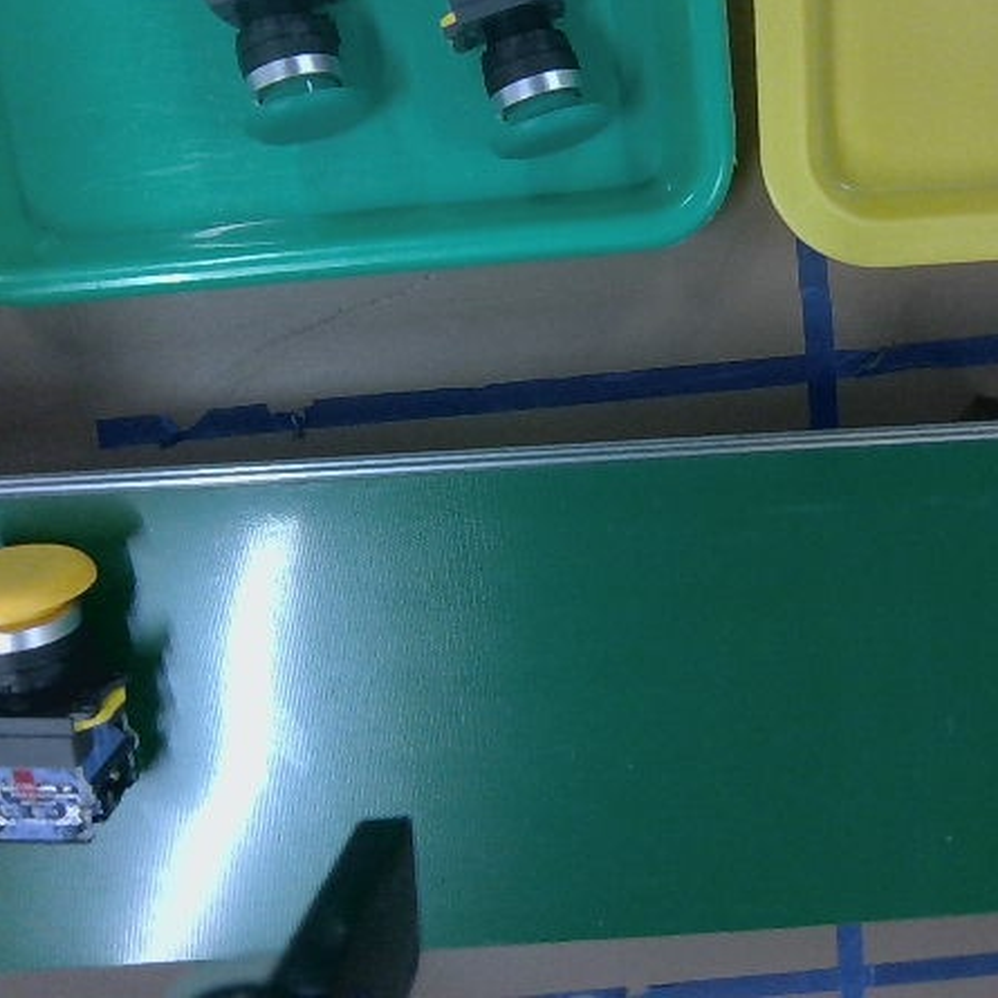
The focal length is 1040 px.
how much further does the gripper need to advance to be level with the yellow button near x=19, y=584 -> That'd be 12.1 cm.
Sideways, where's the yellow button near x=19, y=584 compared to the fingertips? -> 18.1 cm left, more or less.
